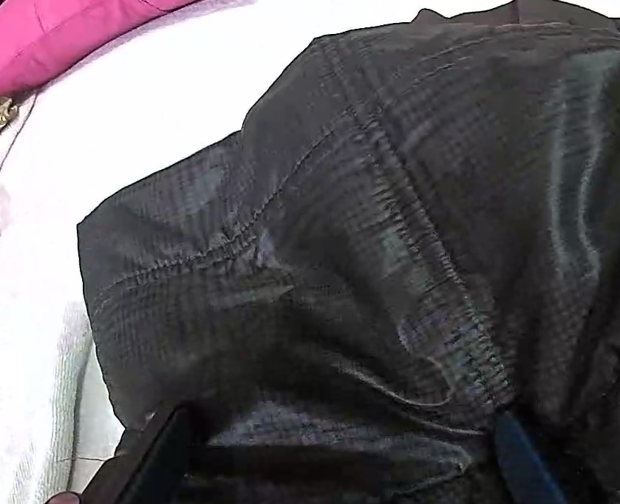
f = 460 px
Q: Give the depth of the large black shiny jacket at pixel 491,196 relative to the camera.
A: approximately 0.099 metres
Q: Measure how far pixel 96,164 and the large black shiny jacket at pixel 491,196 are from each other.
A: approximately 0.450 metres
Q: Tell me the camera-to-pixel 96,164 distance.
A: approximately 0.446 metres
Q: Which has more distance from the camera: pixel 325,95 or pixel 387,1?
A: pixel 387,1
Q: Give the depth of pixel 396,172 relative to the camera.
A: approximately 0.108 metres
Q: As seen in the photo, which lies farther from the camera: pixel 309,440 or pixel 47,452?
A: pixel 47,452
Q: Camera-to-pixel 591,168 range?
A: approximately 0.089 metres
